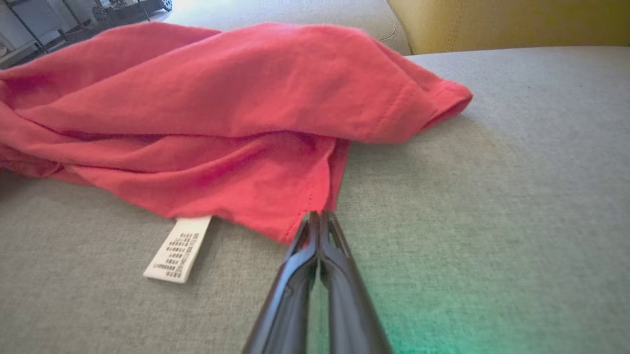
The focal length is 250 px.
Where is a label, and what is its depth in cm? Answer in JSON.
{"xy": [178, 248], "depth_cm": 13.3}
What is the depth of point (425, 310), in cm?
11.1
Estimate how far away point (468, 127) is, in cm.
18.7
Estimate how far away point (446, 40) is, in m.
0.345
